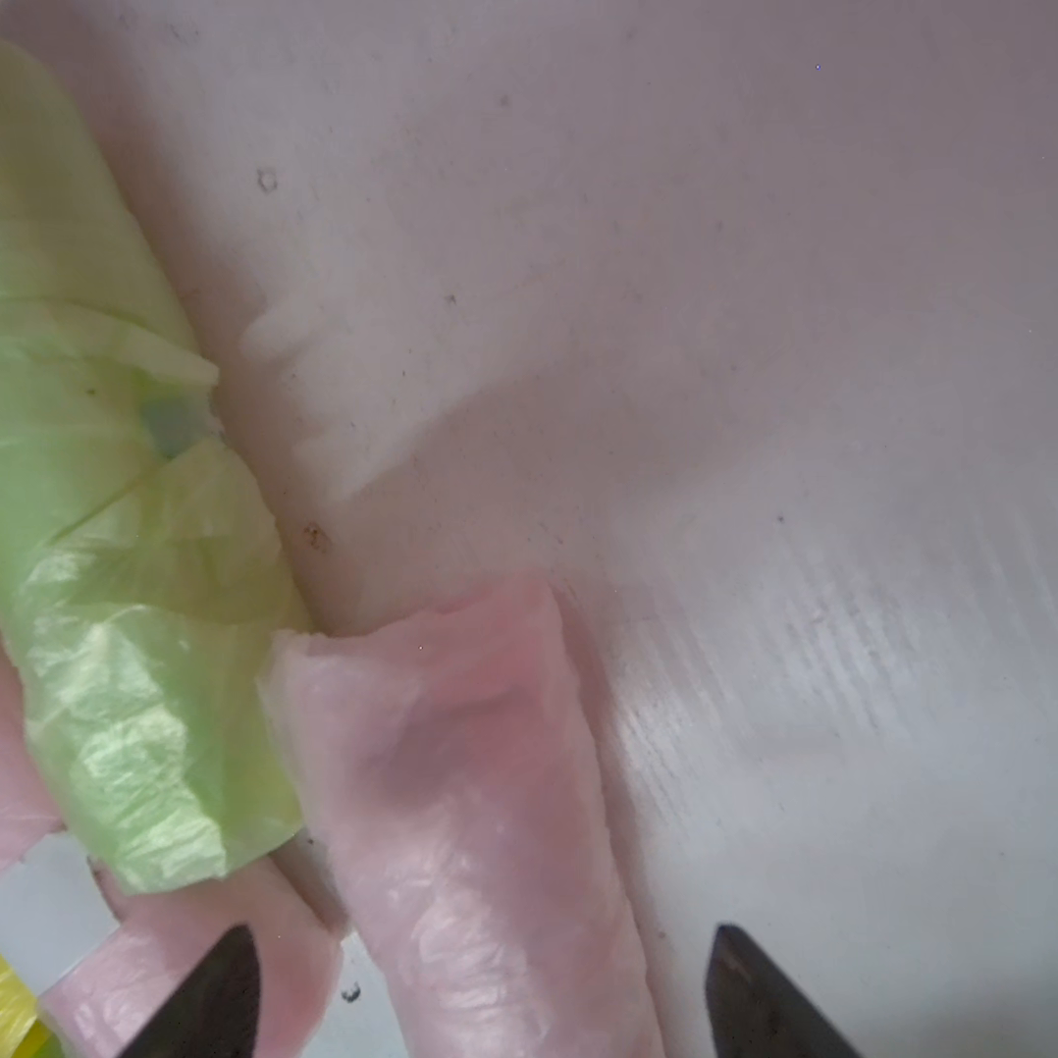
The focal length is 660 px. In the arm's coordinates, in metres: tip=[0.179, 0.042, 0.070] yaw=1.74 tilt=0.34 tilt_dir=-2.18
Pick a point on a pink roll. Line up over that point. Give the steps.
Pink roll: pixel (468, 797)
Going straight down, the gripper lands at: (516, 861)
Gap right in the picture ≈ -0.008 m
Gap up in the picture ≈ 0.011 m
Picture right, in the arm's axes = (cos(yaw), sin(yaw)) = (cos(1.74), sin(1.74)) = (-0.168, 0.986)
Picture up, in the arm's axes = (-sin(yaw), cos(yaw)) = (-0.986, -0.168)
Move = gap right × picture right + gap up × picture up = -0.008 × (-0.168, 0.986) + 0.011 × (-0.986, -0.168) = (-0.010, -0.010) m
Goal = tip + move = (0.179, 0.042) + (-0.010, -0.010) = (0.169, 0.032) m
Length of the move = √((-0.010)² + (-0.010)²) = 0.014 m
Lined up already (within 0.02 m)? 0.014 < 0.02, so yes
